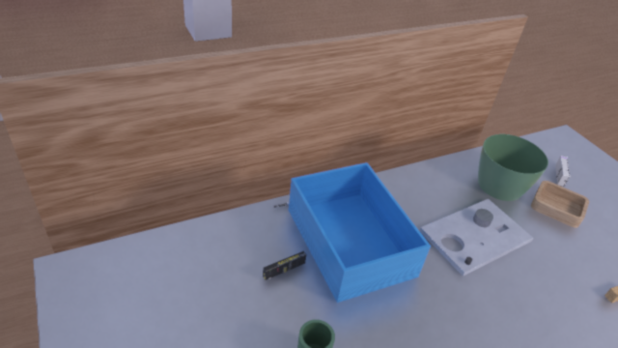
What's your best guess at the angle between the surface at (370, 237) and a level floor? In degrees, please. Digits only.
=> 0
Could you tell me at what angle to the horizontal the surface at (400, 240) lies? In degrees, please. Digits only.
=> 90
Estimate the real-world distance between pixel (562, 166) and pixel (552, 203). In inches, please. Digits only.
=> 5
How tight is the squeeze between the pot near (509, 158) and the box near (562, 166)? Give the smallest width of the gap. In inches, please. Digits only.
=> 3
